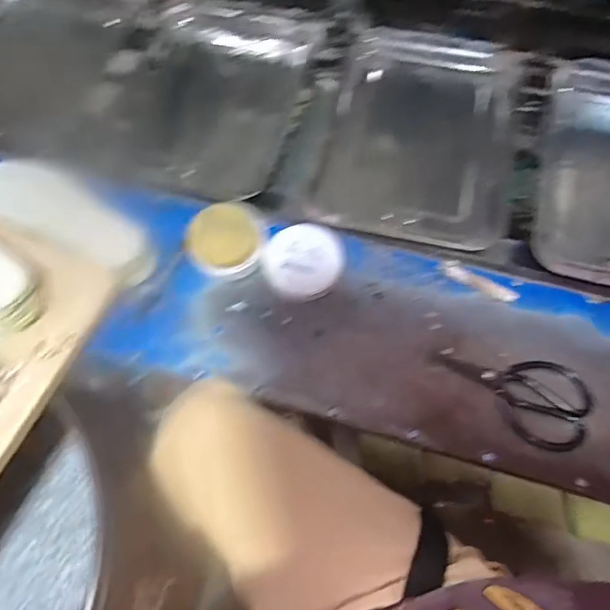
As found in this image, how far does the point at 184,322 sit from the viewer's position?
63.5cm

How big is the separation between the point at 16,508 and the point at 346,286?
0.825 metres

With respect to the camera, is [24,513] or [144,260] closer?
[144,260]

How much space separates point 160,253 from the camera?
64.2 cm

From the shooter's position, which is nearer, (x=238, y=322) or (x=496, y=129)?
(x=238, y=322)

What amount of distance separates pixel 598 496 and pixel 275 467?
0.368m

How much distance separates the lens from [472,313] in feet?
2.042

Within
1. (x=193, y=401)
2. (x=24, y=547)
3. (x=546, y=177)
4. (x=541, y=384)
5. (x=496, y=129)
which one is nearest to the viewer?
(x=193, y=401)

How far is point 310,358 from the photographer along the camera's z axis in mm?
630

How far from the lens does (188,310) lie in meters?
0.637

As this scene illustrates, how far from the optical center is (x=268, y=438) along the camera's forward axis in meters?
0.518

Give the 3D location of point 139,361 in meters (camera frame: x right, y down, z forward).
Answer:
(-0.211, 0.072, 0.619)

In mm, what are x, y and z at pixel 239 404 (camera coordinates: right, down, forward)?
(-72, 109, 532)

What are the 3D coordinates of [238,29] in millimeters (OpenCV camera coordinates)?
(-109, -456, 802)

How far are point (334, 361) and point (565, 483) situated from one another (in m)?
0.297

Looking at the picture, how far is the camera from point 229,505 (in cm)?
50.6

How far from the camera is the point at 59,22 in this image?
795 mm

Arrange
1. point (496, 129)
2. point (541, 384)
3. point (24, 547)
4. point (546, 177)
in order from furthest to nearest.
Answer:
point (24, 547), point (496, 129), point (546, 177), point (541, 384)

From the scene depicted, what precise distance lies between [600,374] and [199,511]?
504 mm

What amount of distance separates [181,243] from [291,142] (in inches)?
8.21

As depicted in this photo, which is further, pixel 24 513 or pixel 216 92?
pixel 24 513

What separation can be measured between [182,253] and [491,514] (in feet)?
2.754

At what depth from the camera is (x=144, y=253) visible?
25.26 inches
